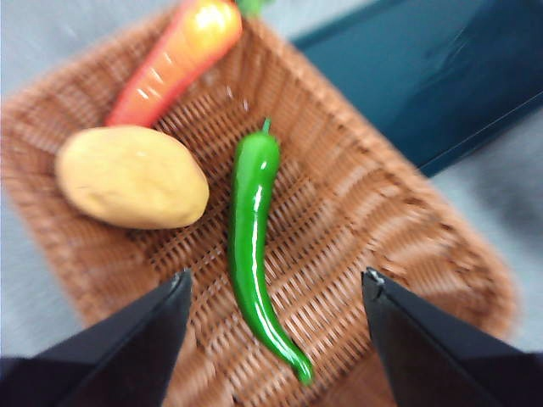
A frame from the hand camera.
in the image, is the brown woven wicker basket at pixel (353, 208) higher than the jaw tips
Yes.
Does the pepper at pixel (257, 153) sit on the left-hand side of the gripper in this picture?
Yes
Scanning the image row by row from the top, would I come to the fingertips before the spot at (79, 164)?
No.
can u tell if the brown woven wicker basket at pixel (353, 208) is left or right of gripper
My answer: right.
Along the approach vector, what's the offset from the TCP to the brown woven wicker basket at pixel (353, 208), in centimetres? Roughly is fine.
About 13 centimetres along the axis.
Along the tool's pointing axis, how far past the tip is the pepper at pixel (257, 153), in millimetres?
Approx. 135 millimetres.
